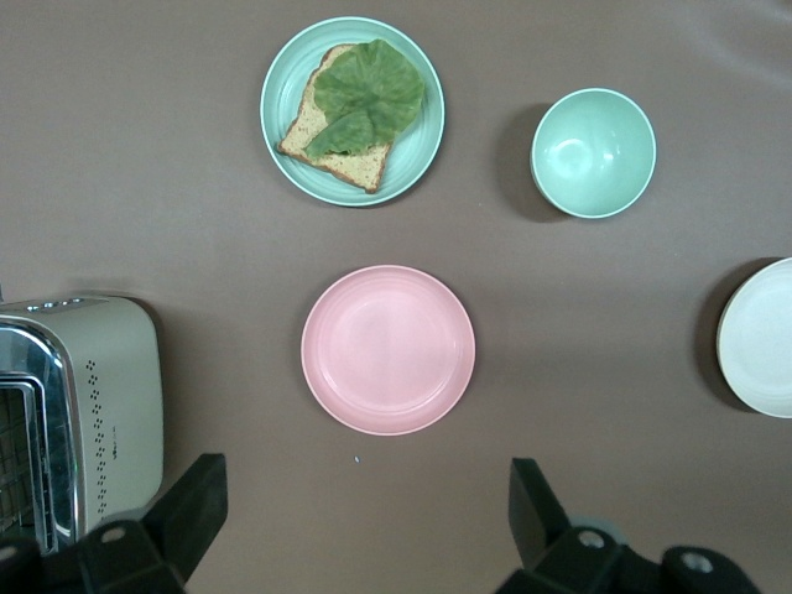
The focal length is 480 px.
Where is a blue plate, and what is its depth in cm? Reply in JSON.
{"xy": [413, 151], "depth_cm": 54.0}
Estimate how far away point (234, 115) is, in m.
0.54
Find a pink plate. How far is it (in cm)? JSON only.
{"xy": [389, 345], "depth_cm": 57.1}
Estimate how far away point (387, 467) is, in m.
0.59
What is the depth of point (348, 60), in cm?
51.1
